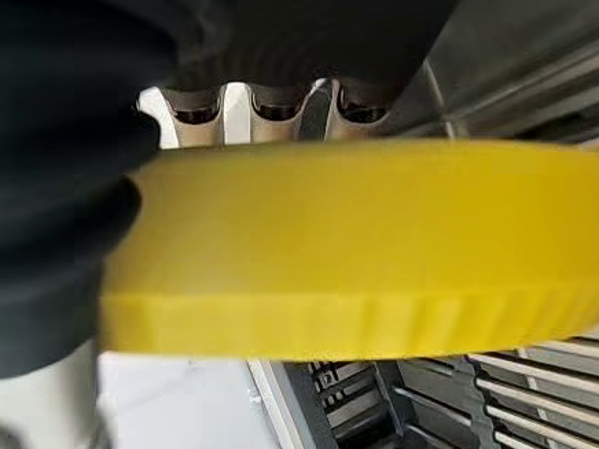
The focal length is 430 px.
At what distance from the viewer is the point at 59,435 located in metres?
0.077

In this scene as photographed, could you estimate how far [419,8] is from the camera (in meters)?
0.080

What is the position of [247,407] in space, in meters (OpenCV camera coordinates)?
(-0.056, 0.204, 0.465)

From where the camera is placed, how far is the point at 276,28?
0.257 feet

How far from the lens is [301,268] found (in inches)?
3.65

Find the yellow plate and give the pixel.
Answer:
(374, 249)

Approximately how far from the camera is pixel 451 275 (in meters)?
0.096

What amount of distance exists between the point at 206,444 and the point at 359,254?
1.444 ft

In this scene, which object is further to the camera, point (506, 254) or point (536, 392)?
point (536, 392)

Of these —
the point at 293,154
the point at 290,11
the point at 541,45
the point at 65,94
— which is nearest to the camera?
the point at 65,94

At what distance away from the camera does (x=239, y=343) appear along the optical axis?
0.102 m

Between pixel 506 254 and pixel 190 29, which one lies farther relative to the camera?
pixel 506 254

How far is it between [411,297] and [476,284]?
0.045ft

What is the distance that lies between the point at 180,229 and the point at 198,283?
1.2cm

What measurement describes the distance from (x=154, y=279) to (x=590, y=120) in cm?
14.4

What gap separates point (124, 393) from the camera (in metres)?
0.418

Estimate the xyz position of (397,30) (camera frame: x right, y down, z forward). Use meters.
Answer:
(0.017, -0.034, 0.085)

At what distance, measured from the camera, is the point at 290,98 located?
0.122m
